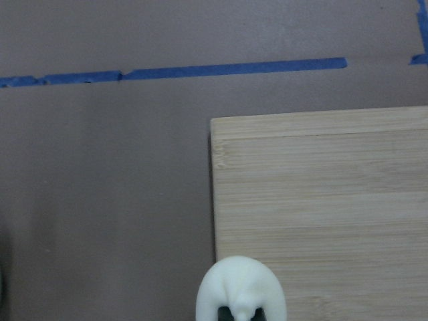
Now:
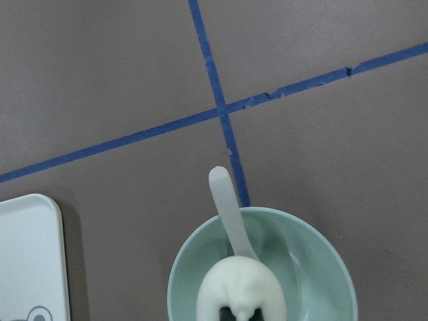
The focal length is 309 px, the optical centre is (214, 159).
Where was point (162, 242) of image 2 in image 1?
out of view
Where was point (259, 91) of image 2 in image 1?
[26, 73]
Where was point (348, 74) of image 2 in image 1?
[118, 78]
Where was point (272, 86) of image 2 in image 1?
[40, 71]
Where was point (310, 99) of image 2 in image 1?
[73, 95]
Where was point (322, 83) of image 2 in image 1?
[90, 80]
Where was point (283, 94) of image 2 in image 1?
[49, 82]
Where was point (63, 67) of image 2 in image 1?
out of view
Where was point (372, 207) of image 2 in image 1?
[90, 223]
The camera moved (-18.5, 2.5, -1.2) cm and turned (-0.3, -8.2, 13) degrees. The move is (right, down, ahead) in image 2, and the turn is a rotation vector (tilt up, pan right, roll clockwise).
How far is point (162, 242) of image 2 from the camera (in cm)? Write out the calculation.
Match in image 1: out of view, so can't triangulate
Estimated depth ≈ 30.6 cm
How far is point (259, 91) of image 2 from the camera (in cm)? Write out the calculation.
Match in image 1: (26, 73)
Lens distortion: small
With the camera's turn undone = (26, 73) rotated by (0.3, 8.2, -13) degrees = (68, 114)
Shift in x = 68 - 259 = -191 px
Pixels from centre = 68 - 214 = -146 px
Depth = (focal length * move right - pixels from centre * move ahead) / shift = (309 * (-18.5) - (-146) * (-1.2)) / (-191) = (-5716.5 - 175.2) / (-191) = -5891.7 / (-191) = 30.8 cm
